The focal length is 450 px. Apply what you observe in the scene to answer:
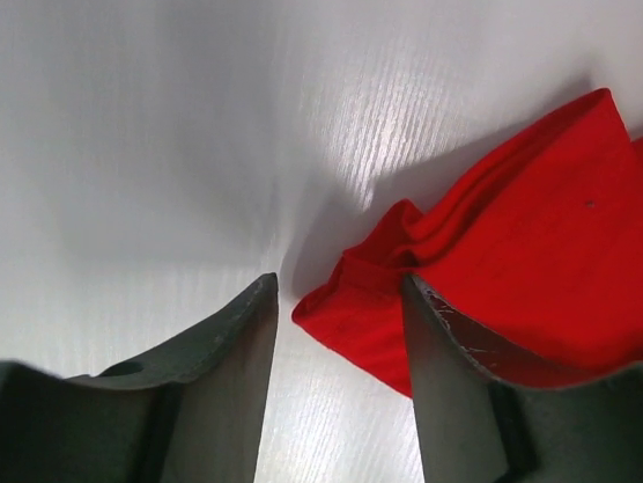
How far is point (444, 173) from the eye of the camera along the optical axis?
0.510ft

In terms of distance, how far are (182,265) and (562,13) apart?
148 mm

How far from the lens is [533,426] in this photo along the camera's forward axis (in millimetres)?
50

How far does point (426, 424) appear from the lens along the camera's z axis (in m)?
0.110

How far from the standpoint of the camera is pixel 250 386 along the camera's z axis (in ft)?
0.357

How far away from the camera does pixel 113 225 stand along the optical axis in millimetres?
143

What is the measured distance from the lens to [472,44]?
0.138 meters

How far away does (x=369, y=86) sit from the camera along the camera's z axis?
0.138 m

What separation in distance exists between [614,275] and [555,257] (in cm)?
3.0

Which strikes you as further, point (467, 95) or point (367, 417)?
point (367, 417)

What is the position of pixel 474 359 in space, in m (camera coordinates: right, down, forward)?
(0.027, 0.021, 0.081)

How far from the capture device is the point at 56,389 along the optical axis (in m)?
0.043

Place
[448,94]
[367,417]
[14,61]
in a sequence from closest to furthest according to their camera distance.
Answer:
[14,61]
[448,94]
[367,417]

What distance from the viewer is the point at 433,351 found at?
4.01 inches

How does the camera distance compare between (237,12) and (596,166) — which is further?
(596,166)

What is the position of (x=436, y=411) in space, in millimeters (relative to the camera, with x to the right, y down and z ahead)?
(25, 37, 98)

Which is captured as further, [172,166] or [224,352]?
[172,166]

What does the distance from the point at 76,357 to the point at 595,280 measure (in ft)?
0.622

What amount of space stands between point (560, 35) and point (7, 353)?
211 millimetres

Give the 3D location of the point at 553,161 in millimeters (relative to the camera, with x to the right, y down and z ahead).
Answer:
(77, -27, 146)

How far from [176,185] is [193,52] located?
0.039 m

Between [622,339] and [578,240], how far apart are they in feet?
0.205

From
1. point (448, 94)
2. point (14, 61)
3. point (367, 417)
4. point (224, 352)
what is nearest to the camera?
point (224, 352)
